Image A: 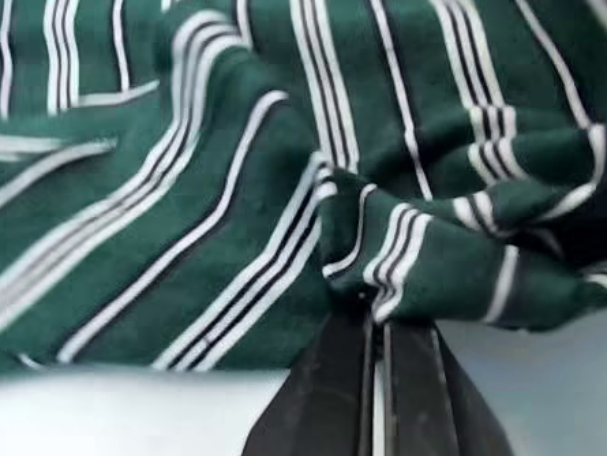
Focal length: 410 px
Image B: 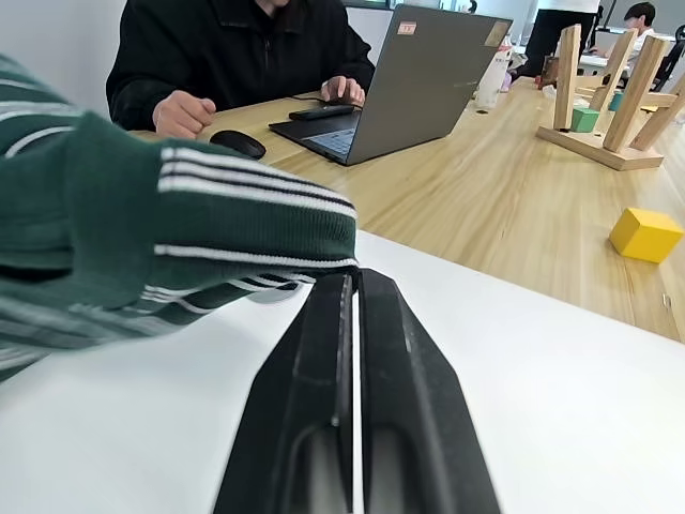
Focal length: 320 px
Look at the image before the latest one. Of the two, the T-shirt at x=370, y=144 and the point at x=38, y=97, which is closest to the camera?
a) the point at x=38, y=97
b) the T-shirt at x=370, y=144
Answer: b)
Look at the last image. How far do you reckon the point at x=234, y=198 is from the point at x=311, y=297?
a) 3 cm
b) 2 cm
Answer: a)
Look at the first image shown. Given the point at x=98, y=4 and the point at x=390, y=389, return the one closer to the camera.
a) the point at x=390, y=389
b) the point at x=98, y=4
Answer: a)
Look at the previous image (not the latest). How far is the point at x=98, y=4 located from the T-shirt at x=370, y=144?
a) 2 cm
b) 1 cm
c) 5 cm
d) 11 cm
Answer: d)
